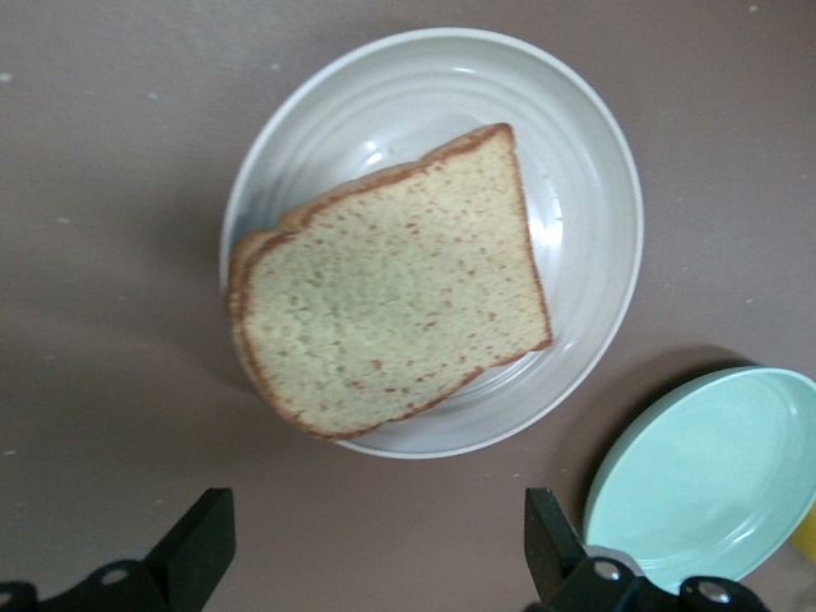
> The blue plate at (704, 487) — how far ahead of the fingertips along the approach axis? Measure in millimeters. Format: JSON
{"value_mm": 200}
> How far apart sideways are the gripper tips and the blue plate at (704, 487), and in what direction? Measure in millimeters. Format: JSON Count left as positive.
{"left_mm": -231}
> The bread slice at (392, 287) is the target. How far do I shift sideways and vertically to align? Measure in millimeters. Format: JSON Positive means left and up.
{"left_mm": -1, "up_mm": 68}
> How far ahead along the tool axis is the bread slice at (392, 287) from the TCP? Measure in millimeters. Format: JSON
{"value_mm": 60}
